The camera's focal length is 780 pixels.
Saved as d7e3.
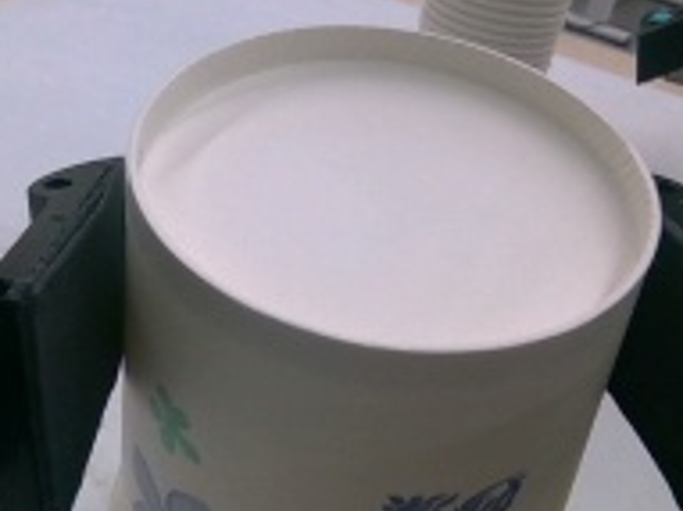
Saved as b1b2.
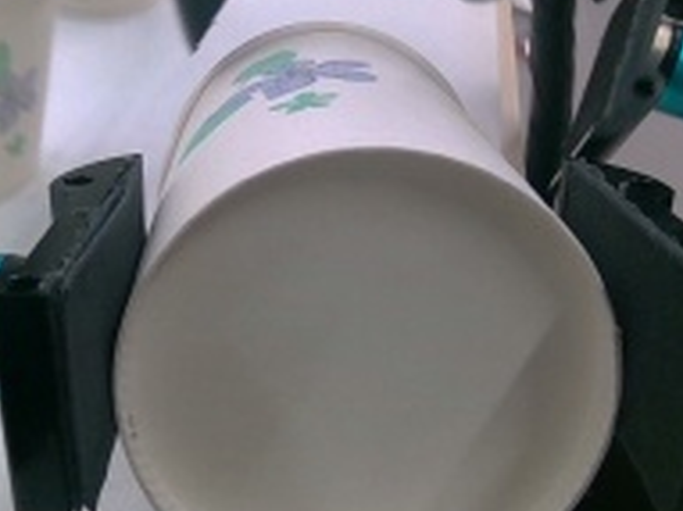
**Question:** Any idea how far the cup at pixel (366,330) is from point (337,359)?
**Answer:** About 0.004 metres

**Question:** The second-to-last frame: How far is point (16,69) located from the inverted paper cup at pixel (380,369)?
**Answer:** About 0.410 metres

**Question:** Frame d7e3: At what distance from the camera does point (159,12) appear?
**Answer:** About 0.515 metres

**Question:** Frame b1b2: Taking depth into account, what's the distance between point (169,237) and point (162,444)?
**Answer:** About 0.023 metres

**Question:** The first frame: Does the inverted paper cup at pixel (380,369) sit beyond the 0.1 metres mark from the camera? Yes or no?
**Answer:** No

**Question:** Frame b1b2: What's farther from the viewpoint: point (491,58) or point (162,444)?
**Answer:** Point (491,58)

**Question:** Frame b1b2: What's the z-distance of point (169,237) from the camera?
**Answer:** About 0.078 metres

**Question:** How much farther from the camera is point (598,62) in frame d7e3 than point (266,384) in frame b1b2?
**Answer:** 0.509 metres

